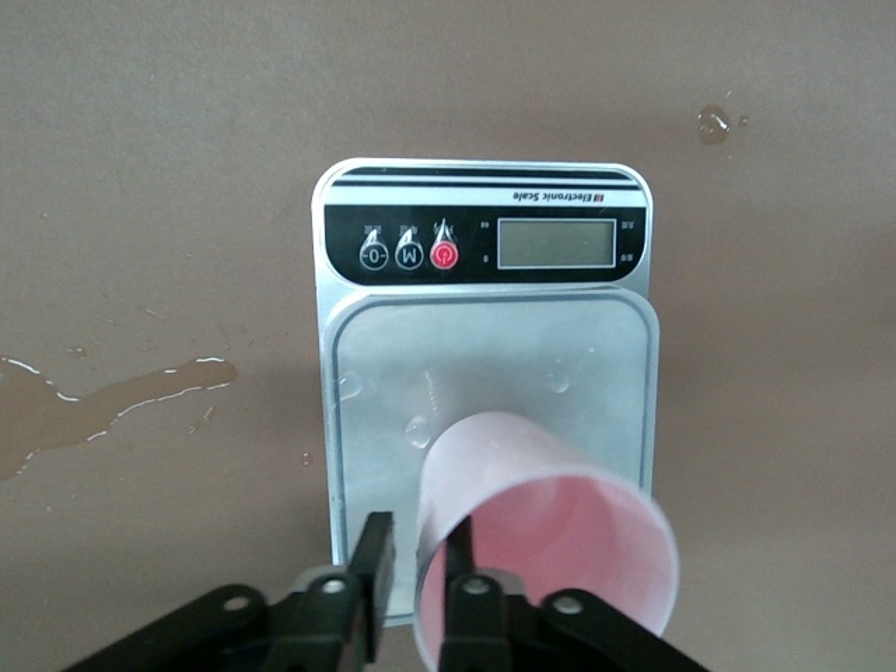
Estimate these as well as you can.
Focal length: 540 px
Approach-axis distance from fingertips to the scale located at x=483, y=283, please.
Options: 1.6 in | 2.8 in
2.8 in
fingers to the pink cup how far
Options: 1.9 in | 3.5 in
3.5 in
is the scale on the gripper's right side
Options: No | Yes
Yes
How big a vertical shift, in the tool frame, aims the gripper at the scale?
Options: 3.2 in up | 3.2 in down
3.2 in up
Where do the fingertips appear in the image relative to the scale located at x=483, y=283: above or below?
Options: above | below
below
